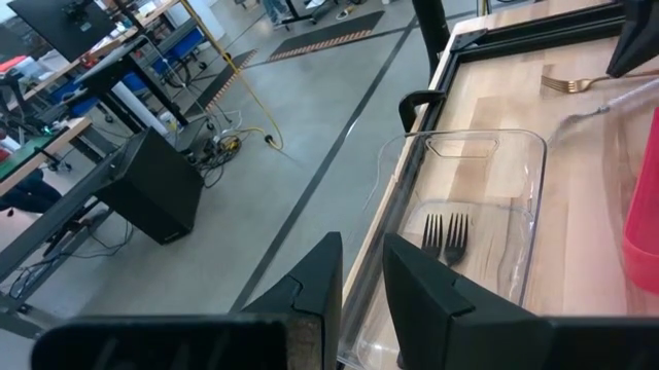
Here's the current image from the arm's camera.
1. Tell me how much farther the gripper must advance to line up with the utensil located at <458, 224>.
257 millimeters.
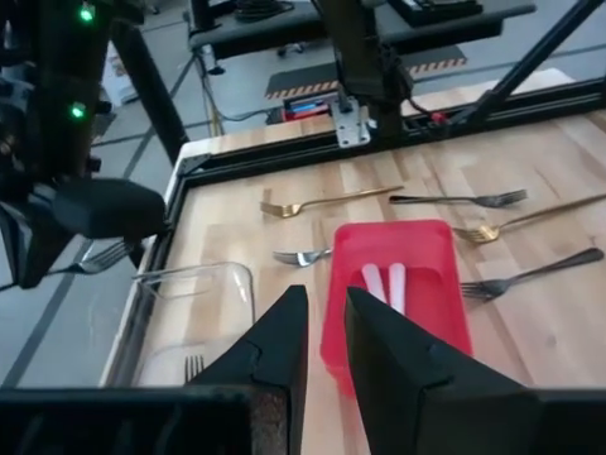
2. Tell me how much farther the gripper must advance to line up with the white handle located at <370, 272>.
346 millimeters.
